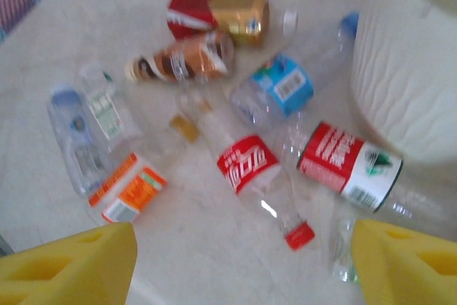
sideways move to the red-and-white bottle at (350, 165) ... 11.0 centimetres right.
the red-labelled bottle at (246, 165) lateral offset from the jaws ... 0.6 centimetres right.
the red-labelled bottle at (246, 165) forward distance from tips along the gripper's pointing direction ... 19.7 centimetres.
